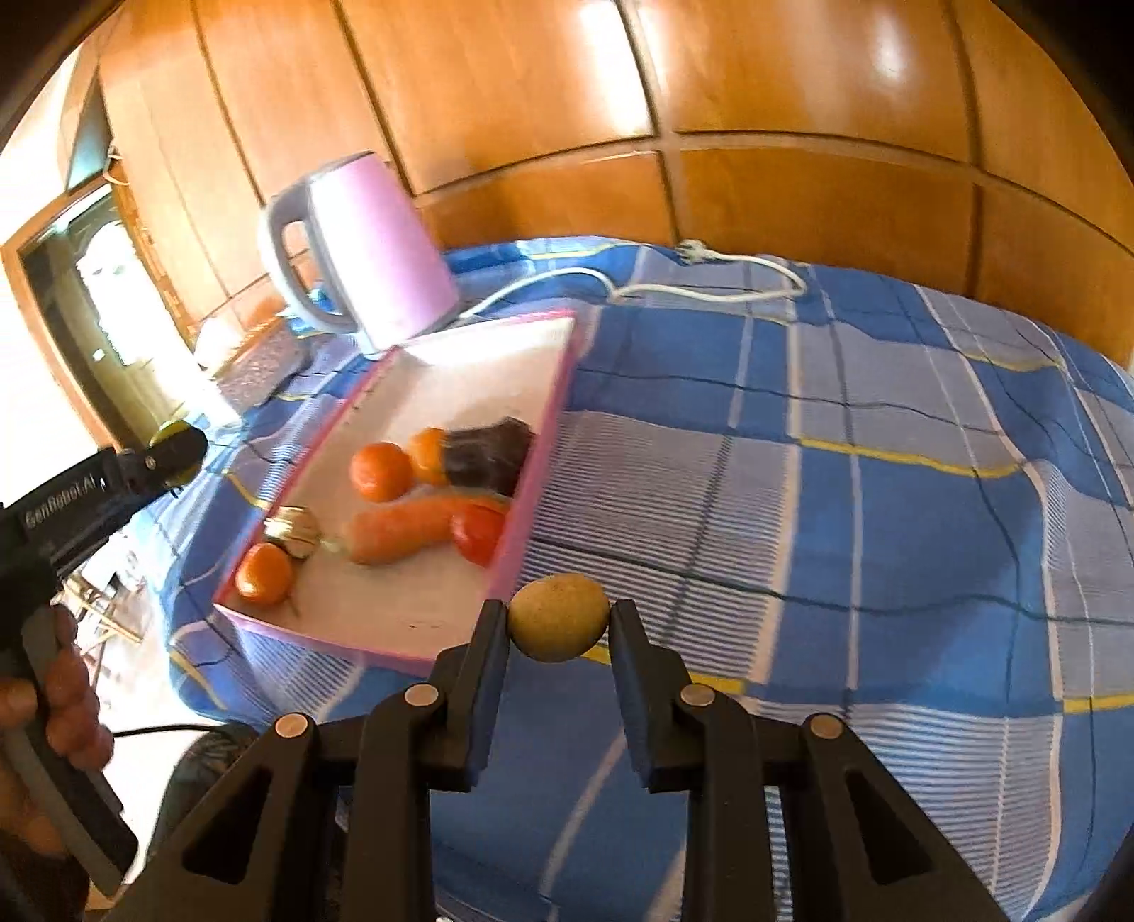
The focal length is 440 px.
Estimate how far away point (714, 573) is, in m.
0.185
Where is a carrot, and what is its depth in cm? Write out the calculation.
Pixel: (388, 532)
Endpoints: (416, 497), (433, 545)
Span in the image = √((433 - 416)² + (545 - 497)²) = 51 px
Physical span ≈ 2.7 cm
Distance = focal length · physical span / span in the image = 440 · 2.7 / 51 = 23.3 cm
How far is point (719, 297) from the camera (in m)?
0.348
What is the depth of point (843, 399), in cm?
24.5
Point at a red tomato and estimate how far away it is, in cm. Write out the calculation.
Pixel: (478, 526)
Endpoints: (465, 557), (484, 506)
Span in the image = √((484 - 465)² + (557 - 506)²) = 54 px
Physical span ≈ 2.6 cm
Distance = focal length · physical span / span in the image = 440 · 2.6 / 54 = 21.2 cm
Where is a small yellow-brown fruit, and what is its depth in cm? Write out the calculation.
Pixel: (557, 615)
Endpoints: (546, 577), (572, 657)
Span in the image = √((572 - 546)² + (657 - 577)²) = 84 px
Physical span ≈ 2.3 cm
Distance = focal length · physical span / span in the image = 440 · 2.3 / 84 = 12.0 cm
